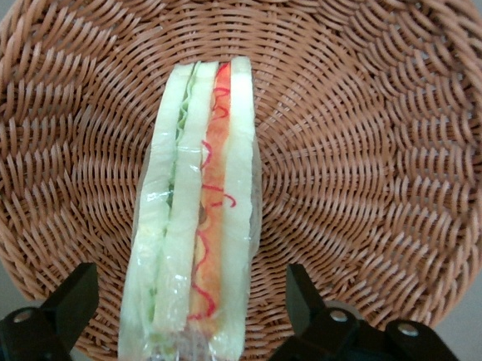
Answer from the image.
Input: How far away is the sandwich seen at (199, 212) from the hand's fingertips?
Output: I estimate 0.045 meters.
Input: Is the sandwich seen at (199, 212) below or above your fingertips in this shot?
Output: In the shot, the sandwich seen at (199, 212) is above the fingertips.
